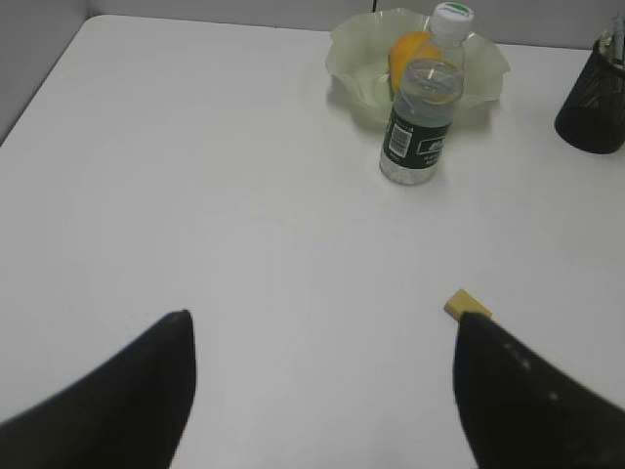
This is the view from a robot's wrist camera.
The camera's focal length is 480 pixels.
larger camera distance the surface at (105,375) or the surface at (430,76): The surface at (430,76)
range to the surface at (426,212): 46.7 cm
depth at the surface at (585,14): 66.3 cm
